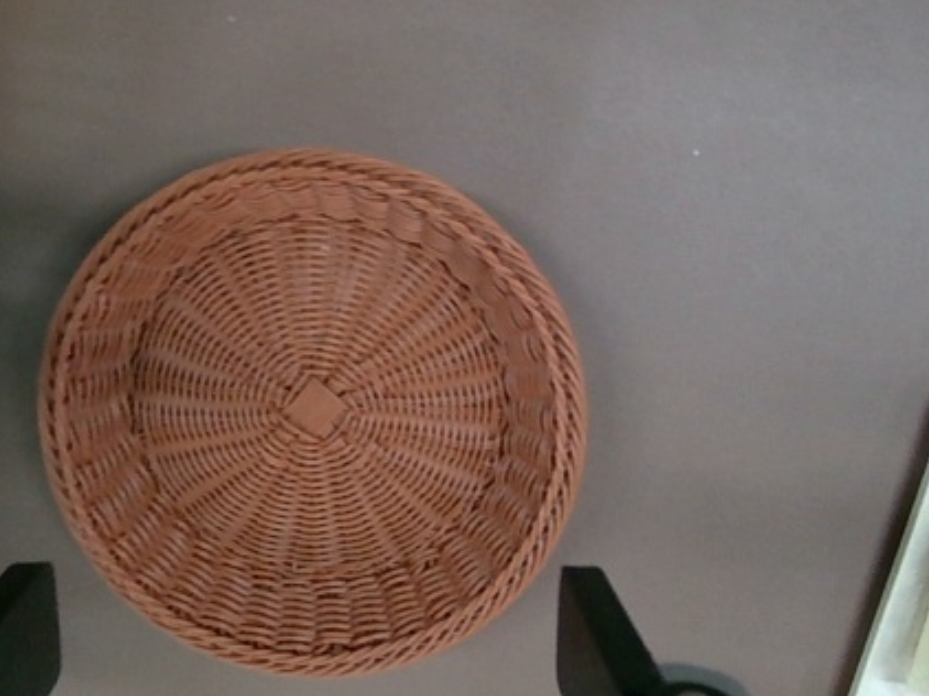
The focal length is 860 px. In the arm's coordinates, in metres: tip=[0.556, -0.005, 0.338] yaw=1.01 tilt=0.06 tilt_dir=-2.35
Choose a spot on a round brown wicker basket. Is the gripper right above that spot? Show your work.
Round brown wicker basket: pixel (311, 410)
Going straight down, the gripper lands at: (384, 310)
Error right in the image ≈ -0.042 m
Error up in the image ≈ -0.058 m
Image right, in the arm's axes = (cos(yaw), sin(yaw)) = (cos(1.01), sin(1.01)) = (0.532, 0.847)
Image up, in the arm's axes = (-sin(yaw), cos(yaw)) = (-0.847, 0.532)
Move = error right * image right + error up * image up = -0.042 * (0.532, 0.847) + (-0.058) * (-0.847, 0.532) = (0.027, -0.066) m
Goal = tip + move = (0.556, -0.005) + (0.027, -0.066) = (0.583, -0.071) m
Length of the move = sqrt(0.027^2 + (-0.066)^2) = 0.071 m
Lined up (within 0.02 m)? 0.071 >= 0.02, so no
